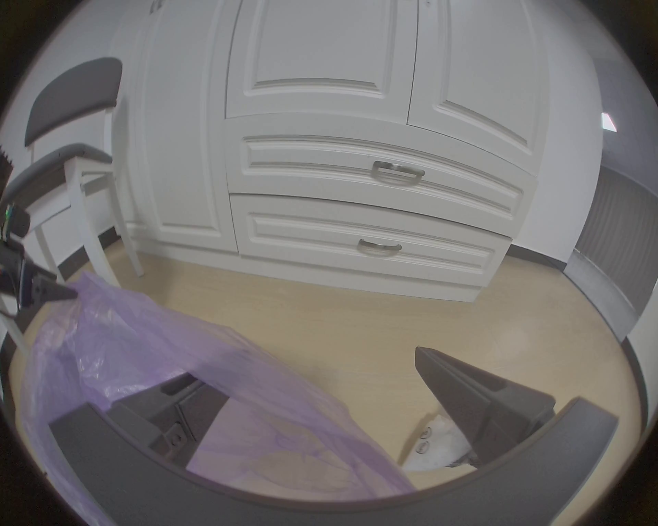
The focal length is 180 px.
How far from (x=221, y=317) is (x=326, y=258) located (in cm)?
31.6

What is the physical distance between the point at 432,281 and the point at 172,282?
83.4 cm

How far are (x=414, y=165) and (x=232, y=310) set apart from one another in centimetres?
55.2

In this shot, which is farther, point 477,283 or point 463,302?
point 463,302

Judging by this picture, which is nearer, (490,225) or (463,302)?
(490,225)

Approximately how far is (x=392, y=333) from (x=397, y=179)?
360 mm

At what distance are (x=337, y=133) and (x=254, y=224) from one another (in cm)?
30.3

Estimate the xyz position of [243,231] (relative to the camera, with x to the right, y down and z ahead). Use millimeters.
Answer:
(-237, -89, 461)

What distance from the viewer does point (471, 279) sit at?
456 millimetres

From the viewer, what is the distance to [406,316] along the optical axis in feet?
1.516

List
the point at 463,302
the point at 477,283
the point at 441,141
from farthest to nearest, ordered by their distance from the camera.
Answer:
the point at 463,302 → the point at 477,283 → the point at 441,141

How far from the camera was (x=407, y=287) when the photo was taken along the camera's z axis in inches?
20.04

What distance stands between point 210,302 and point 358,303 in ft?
1.376

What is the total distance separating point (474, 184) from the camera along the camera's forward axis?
1.025 ft

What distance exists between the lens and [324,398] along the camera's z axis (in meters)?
0.276

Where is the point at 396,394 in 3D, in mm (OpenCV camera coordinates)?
(132, 255, 285)

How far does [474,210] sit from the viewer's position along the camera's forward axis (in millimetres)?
344

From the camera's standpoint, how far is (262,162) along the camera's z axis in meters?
0.355

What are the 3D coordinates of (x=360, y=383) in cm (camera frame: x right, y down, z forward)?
(6.1, 23.5, 30.4)

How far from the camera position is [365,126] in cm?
29.4

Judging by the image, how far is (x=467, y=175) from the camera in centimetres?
30.7

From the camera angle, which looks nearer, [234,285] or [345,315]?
[345,315]

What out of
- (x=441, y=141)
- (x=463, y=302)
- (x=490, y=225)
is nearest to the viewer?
(x=441, y=141)
